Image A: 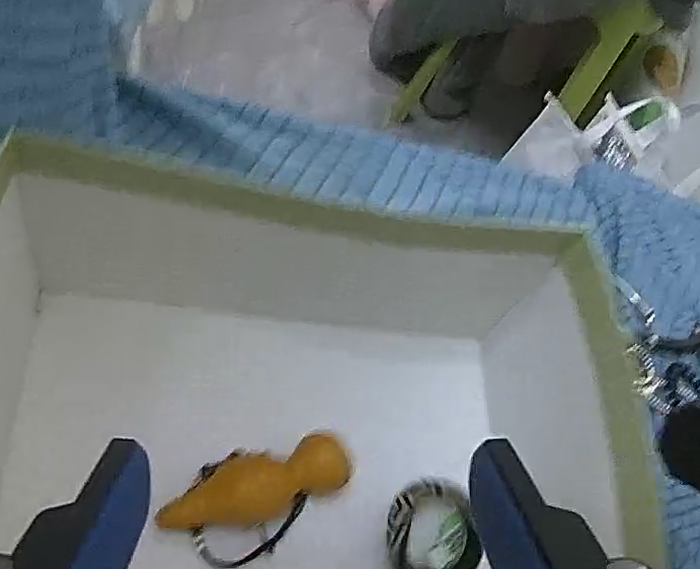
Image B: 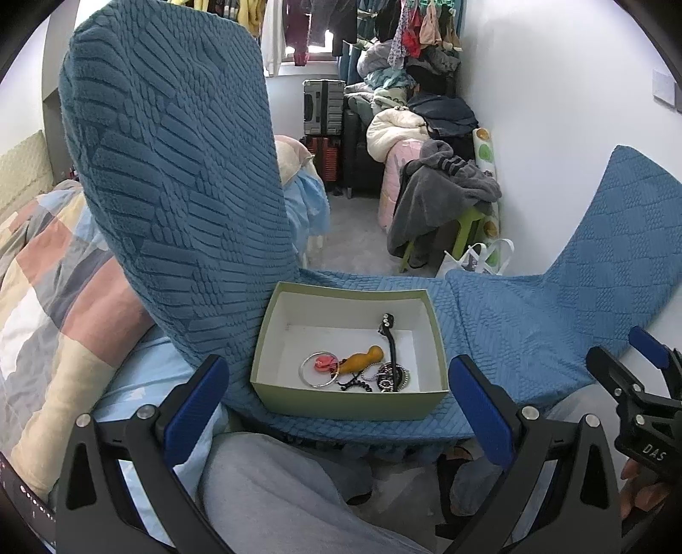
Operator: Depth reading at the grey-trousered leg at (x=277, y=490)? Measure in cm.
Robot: 19 cm
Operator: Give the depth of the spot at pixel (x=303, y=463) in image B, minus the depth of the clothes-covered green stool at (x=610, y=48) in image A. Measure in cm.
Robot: -51 cm
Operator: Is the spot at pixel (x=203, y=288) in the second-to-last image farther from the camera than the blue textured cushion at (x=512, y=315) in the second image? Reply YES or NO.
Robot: NO
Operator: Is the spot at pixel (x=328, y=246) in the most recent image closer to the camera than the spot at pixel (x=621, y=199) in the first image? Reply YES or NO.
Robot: NO
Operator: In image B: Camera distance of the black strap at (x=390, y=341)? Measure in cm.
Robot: 41 cm
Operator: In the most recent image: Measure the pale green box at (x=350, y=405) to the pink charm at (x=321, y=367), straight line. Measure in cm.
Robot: 11 cm
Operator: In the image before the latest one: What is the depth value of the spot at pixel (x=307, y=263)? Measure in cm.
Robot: 26 cm
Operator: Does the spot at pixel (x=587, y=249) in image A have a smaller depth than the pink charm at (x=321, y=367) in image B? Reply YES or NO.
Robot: YES
